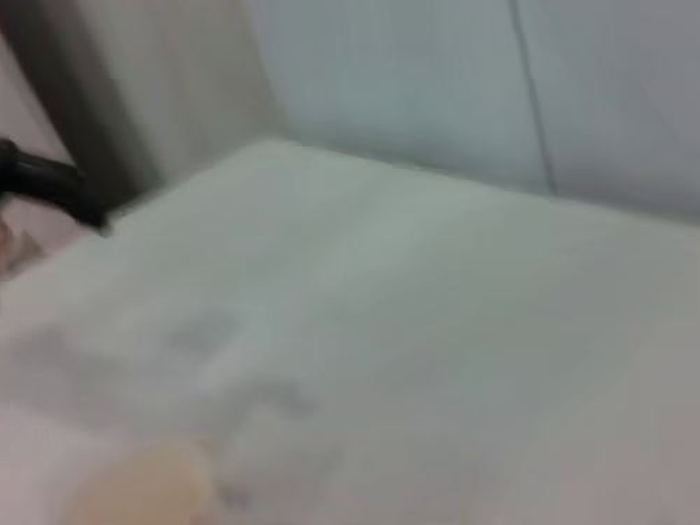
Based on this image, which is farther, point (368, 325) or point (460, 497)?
point (368, 325)

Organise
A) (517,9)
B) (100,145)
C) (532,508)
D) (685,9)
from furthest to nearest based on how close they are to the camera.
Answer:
(100,145) → (517,9) → (685,9) → (532,508)

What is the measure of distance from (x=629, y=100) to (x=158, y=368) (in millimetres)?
372

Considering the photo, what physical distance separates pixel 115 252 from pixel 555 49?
0.452m

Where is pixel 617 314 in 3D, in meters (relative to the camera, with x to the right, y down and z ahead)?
(0.159, 0.031, 0.504)

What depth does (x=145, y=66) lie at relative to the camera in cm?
152.9

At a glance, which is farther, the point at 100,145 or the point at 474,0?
the point at 100,145

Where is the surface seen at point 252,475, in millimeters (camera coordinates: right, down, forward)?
(-54, 119, 484)

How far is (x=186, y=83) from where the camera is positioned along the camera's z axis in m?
1.427

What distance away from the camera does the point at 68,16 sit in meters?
1.706

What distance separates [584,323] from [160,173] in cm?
139.9

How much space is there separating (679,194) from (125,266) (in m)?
0.476

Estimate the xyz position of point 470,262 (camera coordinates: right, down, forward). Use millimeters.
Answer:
(86, 0, 605)

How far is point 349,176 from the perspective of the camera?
2.634 feet

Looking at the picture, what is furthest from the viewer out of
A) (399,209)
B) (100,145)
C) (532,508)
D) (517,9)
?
(100,145)

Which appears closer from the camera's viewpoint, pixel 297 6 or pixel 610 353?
pixel 610 353

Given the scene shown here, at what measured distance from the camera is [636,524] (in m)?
0.378

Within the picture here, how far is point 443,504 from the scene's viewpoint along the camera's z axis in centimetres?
42.2

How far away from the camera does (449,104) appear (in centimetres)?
70.2

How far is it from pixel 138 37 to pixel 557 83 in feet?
3.469

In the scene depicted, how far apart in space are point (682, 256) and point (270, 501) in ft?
0.955

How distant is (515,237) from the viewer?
614mm

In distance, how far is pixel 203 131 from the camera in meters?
1.484
